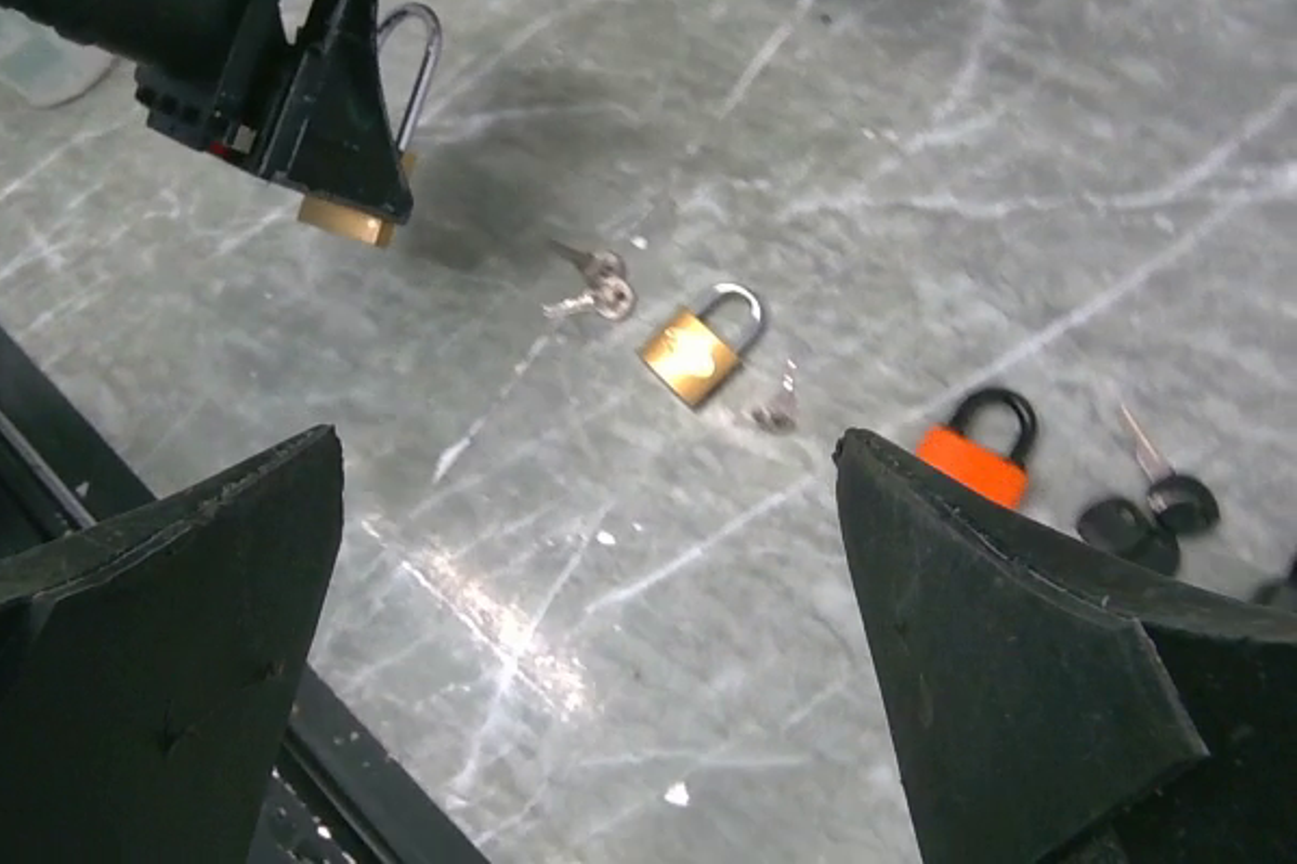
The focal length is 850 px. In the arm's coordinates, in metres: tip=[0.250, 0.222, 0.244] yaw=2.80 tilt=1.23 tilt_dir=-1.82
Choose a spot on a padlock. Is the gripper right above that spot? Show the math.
Padlock: at (693, 360)
Going straight down, the gripper lands at: (757, 561)
Offset right in the image ≈ -0.022 m
Offset up in the image ≈ 0.087 m
Image right, in the arm's axes = (cos(yaw), sin(yaw)) = (cos(2.80), sin(2.80)) = (-0.942, 0.335)
Image up, in the arm's axes = (-sin(yaw), cos(yaw)) = (-0.335, -0.942)
Move = offset right × image right + offset up × image up = -0.022 × (-0.942, 0.335) + 0.087 × (-0.335, -0.942) = (-0.008, -0.089) m
Target = tip + move = (0.250, 0.222) + (-0.008, -0.089) = (0.242, 0.133) m
Length of the move = √((-0.008)² + (-0.089)²) = 0.089 m
Lined up (within 0.02 m)? 0.089 ≥ 0.02, so no
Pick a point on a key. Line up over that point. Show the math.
Key: at (1183, 505)
Going straight down, the gripper lands at: (757, 561)
Offset right in the image ≈ 0.164 m
Offset up in the image ≈ 0.017 m
Image right, in the arm's axes = (cos(yaw), sin(yaw)) = (cos(2.80), sin(2.80)) = (-0.942, 0.335)
Image up, in the arm's axes = (-sin(yaw), cos(yaw)) = (-0.335, -0.942)
Move = offset right × image right + offset up × image up = 0.164 × (-0.942, 0.335) + 0.017 × (-0.335, -0.942) = (-0.160, 0.039) m
Target = tip + move = (0.250, 0.222) + (-0.160, 0.039) = (0.090, 0.261) m
Length of the move = √((-0.160)² + 0.039²) = 0.165 m
Lined up to begin with (within 0.02 m)? 0.165 ≥ 0.02, so no
